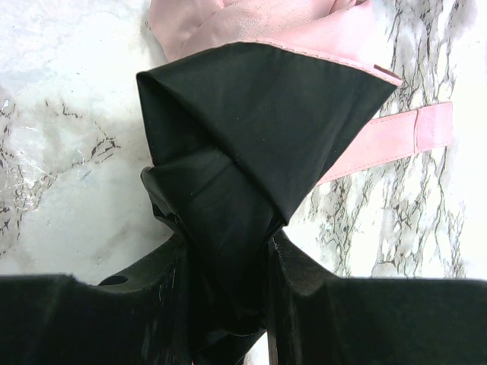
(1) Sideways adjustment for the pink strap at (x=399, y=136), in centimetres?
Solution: Right by 10.8 centimetres
